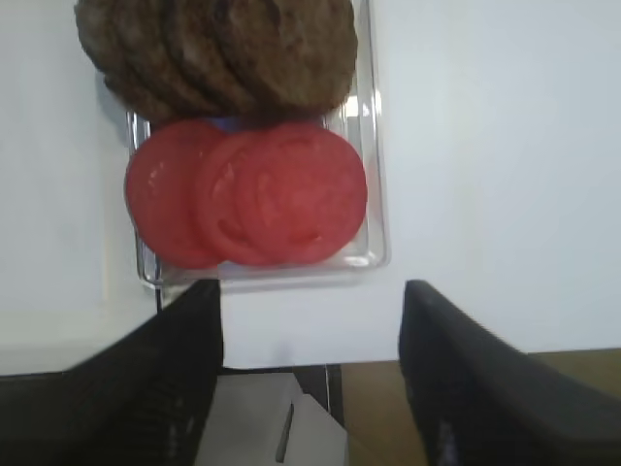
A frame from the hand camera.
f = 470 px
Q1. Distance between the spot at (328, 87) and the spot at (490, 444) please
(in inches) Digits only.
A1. 8.8

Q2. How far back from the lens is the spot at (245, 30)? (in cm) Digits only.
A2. 23.4

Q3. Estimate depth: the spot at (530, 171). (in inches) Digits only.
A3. 11.6

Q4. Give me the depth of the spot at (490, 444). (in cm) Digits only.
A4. 6.6

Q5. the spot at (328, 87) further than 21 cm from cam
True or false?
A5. true

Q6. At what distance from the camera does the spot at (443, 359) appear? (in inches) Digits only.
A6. 3.5

